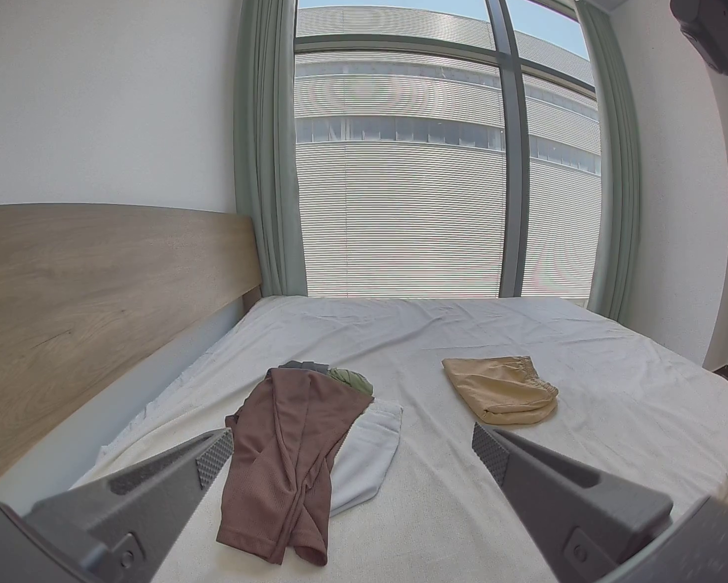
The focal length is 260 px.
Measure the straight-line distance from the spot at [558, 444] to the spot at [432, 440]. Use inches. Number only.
10.8
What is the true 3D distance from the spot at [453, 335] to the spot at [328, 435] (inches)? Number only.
27.2
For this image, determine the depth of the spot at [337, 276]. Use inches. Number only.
61.6
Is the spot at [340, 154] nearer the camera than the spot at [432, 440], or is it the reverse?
spot at [432, 440]
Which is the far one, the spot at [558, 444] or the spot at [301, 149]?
spot at [301, 149]
